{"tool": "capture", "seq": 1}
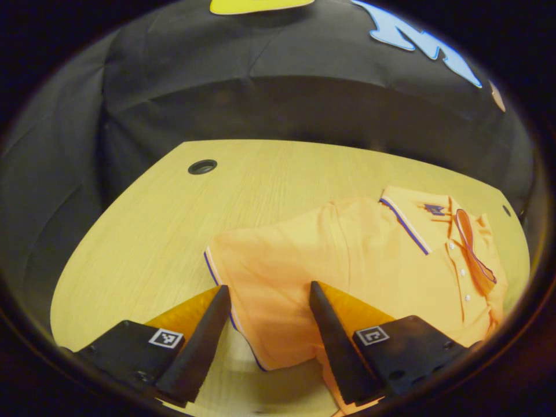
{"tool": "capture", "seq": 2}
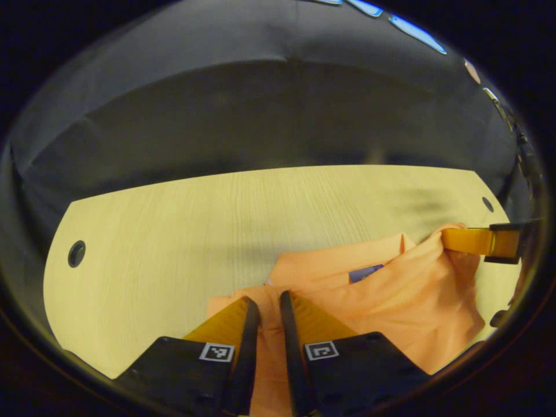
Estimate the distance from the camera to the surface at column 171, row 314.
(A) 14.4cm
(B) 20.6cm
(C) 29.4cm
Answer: (A) 14.4cm
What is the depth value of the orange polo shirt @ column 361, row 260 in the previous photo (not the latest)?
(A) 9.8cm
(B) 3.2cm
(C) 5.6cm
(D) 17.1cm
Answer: (D) 17.1cm
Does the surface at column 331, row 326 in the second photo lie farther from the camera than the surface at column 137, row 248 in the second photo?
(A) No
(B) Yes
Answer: (A) No
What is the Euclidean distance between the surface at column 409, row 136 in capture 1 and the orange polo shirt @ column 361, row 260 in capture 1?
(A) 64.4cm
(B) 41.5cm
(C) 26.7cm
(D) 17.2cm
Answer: (B) 41.5cm
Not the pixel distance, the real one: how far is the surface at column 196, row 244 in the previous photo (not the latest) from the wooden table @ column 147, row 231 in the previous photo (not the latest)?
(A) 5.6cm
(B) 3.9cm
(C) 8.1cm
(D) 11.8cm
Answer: (C) 8.1cm
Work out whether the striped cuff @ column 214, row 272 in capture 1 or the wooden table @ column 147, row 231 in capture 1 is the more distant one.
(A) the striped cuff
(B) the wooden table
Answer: (B) the wooden table
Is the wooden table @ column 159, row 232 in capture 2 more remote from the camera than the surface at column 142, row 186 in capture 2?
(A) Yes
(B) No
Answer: (B) No
